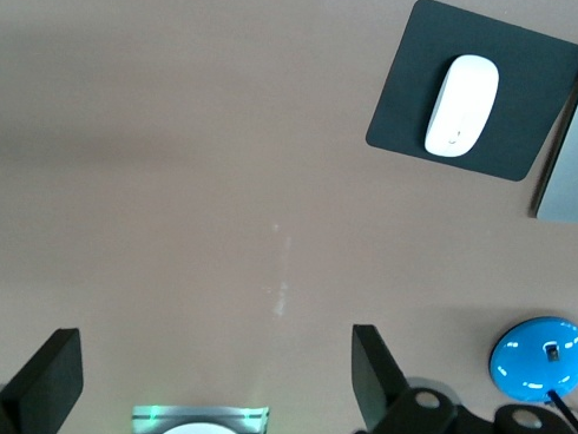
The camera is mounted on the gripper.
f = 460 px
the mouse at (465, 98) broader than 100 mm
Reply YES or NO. NO
